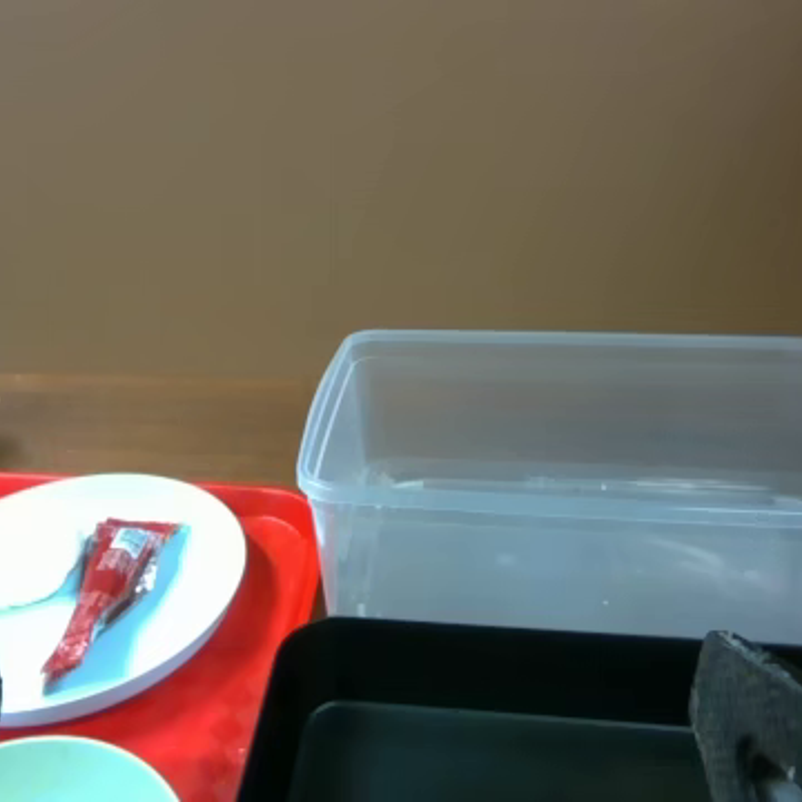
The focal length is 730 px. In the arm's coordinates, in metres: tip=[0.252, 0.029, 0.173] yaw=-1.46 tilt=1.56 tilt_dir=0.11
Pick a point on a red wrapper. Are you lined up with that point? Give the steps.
Red wrapper: at (125, 542)
Spot straight below the gripper: below the picture
Gap right in the picture ≈ -0.127 m
Gap up in the picture ≈ 0.256 m
Picture right, in the arm's axes = (cos(yaw), sin(yaw)) = (cos(-1.46), sin(-1.46)) = (0.111, -0.994)
Picture up, in the arm's axes = (-sin(yaw), cos(yaw)) = (0.994, 0.111)
Move = gap right × picture right + gap up × picture up = -0.127 × (0.111, -0.994) + 0.256 × (0.994, 0.111) = (0.240, 0.155) m
New position = tip + move = (0.252, 0.029) + (0.240, 0.155) = (0.492, 0.184) m
Length of the move = √(0.240² + 0.155²) = 0.286 m
Lined up (within 0.02 m)? 0.286 ≥ 0.02, so no
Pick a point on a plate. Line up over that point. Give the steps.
Plate: at (157, 636)
Spot straight below the gripper: below the picture
Gap right in the picture ≈ -0.095 m
Gap up in the picture ≈ 0.193 m
Picture right, in the arm's axes = (cos(yaw), sin(yaw)) = (cos(-1.46), sin(-1.46)) = (0.111, -0.994)
Picture up, in the arm's axes = (-sin(yaw), cos(yaw)) = (0.994, 0.111)
Move = gap right × picture right + gap up × picture up = -0.095 × (0.111, -0.994) + 0.193 × (0.994, 0.111) = (0.181, 0.116) m
New position = tip + move = (0.252, 0.029) + (0.181, 0.116) = (0.433, 0.145) m
Length of the move = √(0.181² + 0.116²) = 0.215 m
Lined up already (within 0.02 m)? 0.215 ≥ 0.02, so no
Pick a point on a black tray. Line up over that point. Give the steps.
Black tray: at (419, 711)
Spot straight below the gripper: below the picture
Gap right in the picture ≈ 0.026 m
Gap up in the picture ≈ 0.152 m
Picture right, in the arm's axes = (cos(yaw), sin(yaw)) = (cos(-1.46), sin(-1.46)) = (0.111, -0.994)
Picture up, in the arm's axes = (-sin(yaw), cos(yaw)) = (0.994, 0.111)
Move = gap right × picture right + gap up × picture up = 0.026 × (0.111, -0.994) + 0.152 × (0.994, 0.111) = (0.154, -0.009) m
New position = tip + move = (0.252, 0.029) + (0.154, -0.009) = (0.406, 0.020) m
Length of the move = √(0.154² + (-0.009)²) = 0.154 m
Lined up already (within 0.02 m)? 0.154 ≥ 0.02, so no
